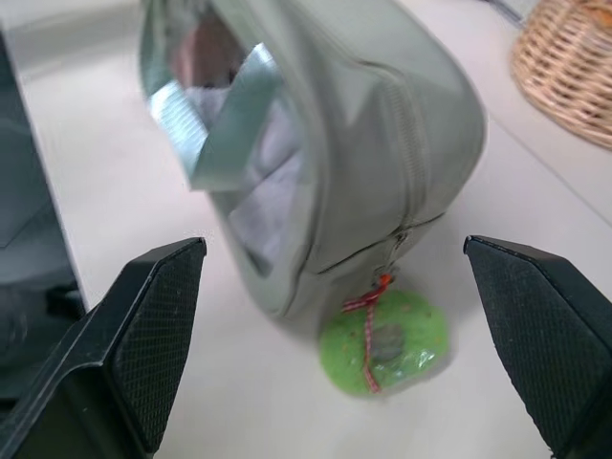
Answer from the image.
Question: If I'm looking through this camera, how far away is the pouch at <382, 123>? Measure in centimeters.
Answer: 14cm.

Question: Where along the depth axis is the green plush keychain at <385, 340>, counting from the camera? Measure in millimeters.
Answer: 232mm.

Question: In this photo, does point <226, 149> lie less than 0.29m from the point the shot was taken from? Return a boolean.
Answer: True

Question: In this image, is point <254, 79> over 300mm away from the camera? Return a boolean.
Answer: False

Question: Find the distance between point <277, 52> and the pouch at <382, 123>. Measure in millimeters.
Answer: 46mm.

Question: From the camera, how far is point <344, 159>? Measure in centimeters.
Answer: 13cm.

